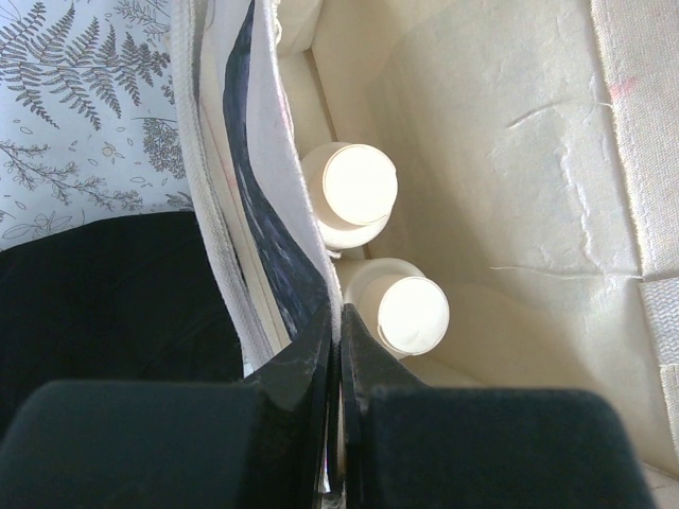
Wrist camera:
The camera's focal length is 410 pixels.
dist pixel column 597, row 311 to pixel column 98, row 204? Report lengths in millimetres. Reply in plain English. A string stretched from pixel column 597, row 311 to pixel column 98, row 204 would measure 363 millimetres.
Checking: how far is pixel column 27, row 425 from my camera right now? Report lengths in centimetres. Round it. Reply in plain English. From where the picture was taken, pixel column 27, row 425 is about 3 centimetres away.
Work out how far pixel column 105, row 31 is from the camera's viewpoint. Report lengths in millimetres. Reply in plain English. The camera is separated from pixel column 105, row 31 by 337 millimetres.
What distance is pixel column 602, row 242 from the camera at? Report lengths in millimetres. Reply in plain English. The z-distance from the camera to pixel column 602, row 242 is 214 millimetres.
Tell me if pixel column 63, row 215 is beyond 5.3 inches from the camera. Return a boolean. True
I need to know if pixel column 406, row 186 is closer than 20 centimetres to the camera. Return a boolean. False
